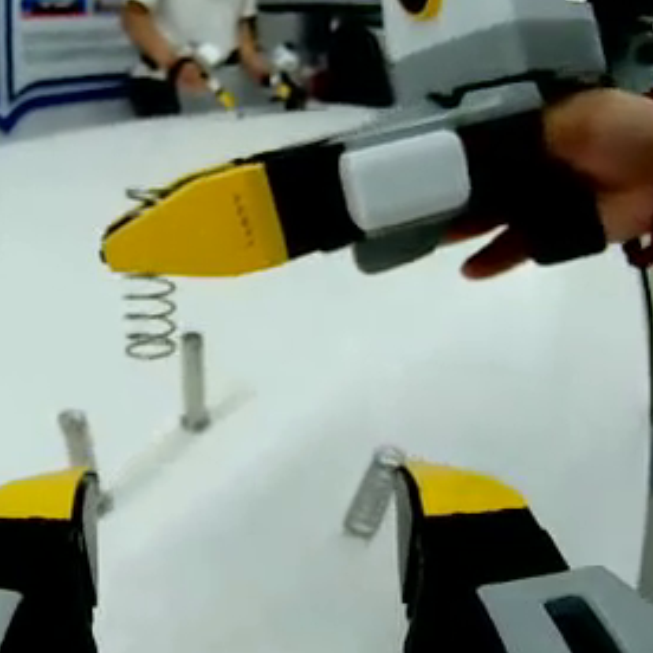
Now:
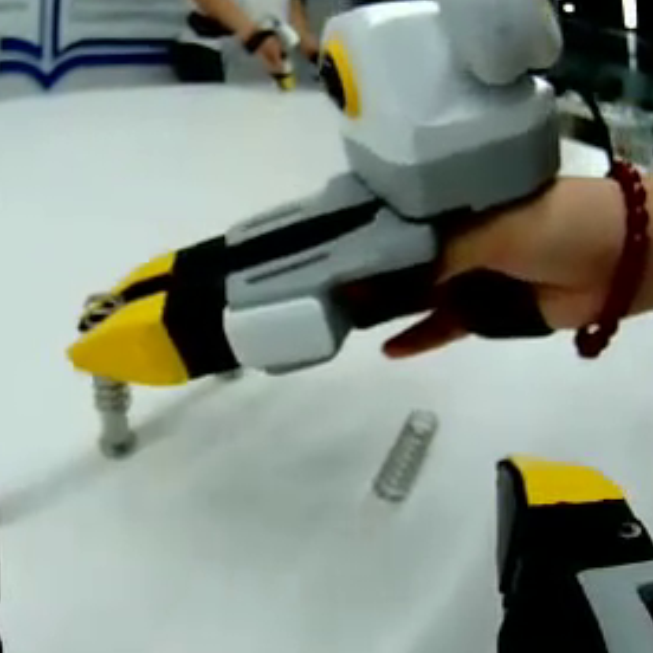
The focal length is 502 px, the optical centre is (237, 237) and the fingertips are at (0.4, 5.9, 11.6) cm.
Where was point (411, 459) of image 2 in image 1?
[379, 493]
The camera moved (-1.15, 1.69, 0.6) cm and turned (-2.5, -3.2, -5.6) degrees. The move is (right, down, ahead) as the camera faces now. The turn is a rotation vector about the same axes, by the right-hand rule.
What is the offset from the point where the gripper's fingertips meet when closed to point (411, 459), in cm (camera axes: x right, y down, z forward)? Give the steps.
In image 1: (379, 493)
Lens distortion: too large to triangulate
Depth ≈ 20.2 cm
Right of the camera ≈ 7.9 cm
Down from the camera ≈ 10.1 cm
Offset = (right, down, depth) - fingertips = (7.9, 10.1, 20.2) - (0.4, 5.9, 11.6) = (7.5, 4.2, 8.6) cm
Would closing now pinch that exact spot? no
